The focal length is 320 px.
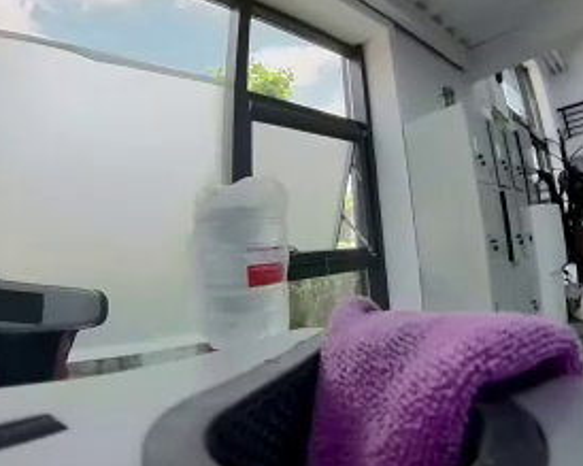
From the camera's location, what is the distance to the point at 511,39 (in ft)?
6.808

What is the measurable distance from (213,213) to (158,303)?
0.723 m

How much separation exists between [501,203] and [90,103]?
2091 millimetres

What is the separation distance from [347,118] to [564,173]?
2.107 metres

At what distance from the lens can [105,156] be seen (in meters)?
1.247

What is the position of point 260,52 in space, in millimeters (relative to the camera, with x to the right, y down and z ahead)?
(-216, -1050, 1728)

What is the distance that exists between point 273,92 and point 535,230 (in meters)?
1.970

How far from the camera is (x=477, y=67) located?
2.412m

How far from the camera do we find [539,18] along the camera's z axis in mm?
1795

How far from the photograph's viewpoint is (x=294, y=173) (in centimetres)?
181.9

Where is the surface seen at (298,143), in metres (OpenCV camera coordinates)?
(0.034, -0.516, 1.833)

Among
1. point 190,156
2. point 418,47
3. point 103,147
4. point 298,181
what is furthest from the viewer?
point 418,47

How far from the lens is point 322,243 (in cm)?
191.7

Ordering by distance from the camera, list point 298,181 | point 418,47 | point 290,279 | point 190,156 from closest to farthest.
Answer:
point 190,156 < point 290,279 < point 298,181 < point 418,47

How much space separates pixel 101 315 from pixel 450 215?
1.656 m

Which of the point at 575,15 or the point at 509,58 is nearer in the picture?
the point at 575,15

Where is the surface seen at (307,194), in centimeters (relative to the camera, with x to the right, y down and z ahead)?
(8.9, -22.0, 187.1)

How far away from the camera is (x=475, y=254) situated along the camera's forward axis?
1446mm

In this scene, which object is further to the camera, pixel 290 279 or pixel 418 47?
pixel 418 47

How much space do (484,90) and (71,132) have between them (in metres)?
3.529

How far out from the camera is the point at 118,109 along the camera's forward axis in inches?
50.06

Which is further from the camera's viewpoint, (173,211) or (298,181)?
(298,181)

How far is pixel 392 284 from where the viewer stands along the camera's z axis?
1.909m
